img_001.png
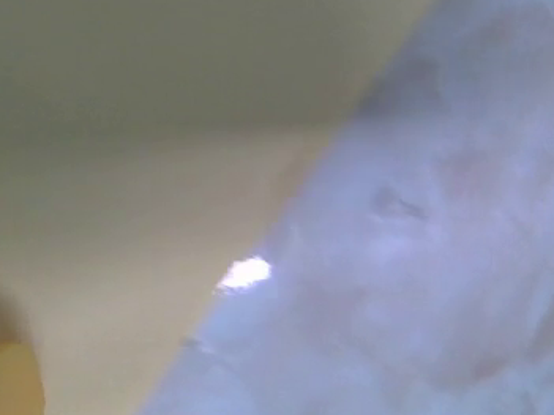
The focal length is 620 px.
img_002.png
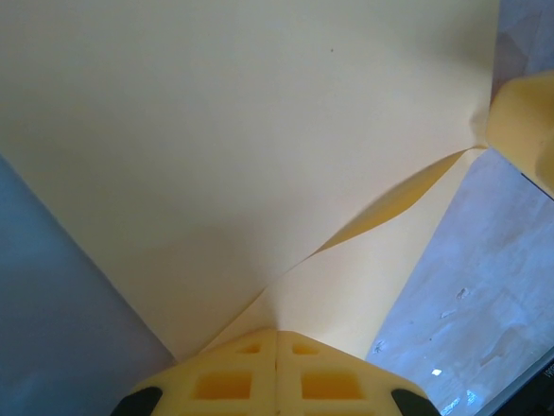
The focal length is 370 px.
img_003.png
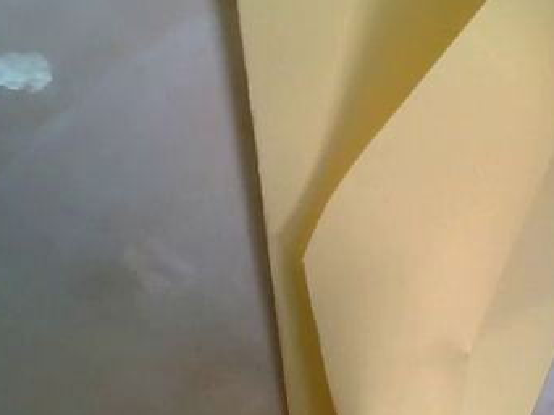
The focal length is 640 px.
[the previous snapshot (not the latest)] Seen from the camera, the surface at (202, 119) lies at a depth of 6 cm.
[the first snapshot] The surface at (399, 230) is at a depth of 13 cm.
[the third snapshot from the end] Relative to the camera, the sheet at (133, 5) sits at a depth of 9 cm.
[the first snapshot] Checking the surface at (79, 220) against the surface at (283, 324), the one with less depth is the surface at (79, 220).
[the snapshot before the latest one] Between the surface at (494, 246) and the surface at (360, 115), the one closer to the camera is the surface at (360, 115).
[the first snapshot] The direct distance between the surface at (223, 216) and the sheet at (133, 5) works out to 4 cm.
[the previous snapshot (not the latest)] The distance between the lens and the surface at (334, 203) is 9 cm.
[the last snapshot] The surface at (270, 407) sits 8 cm from the camera.
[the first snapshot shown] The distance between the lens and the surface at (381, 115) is 12 cm.
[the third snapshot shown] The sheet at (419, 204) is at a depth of 9 cm.
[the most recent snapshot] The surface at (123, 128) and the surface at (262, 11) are 2 cm apart.
